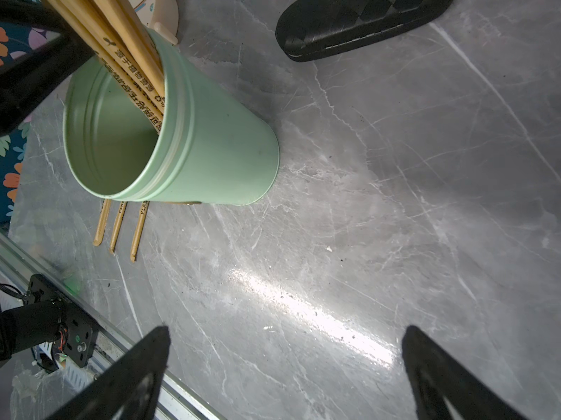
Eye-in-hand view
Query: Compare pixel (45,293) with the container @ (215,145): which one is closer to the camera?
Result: I'd say the container @ (215,145).
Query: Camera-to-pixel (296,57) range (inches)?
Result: Depth: 9.9 in.
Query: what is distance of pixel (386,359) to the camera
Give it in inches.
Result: 9.0 in.
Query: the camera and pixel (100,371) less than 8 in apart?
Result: No
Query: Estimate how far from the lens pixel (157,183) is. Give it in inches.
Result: Roughly 5.5 in from the viewpoint.
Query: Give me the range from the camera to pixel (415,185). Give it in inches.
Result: I'd say 8.8 in.
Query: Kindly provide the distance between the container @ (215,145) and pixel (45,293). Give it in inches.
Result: They're about 19.2 in apart.
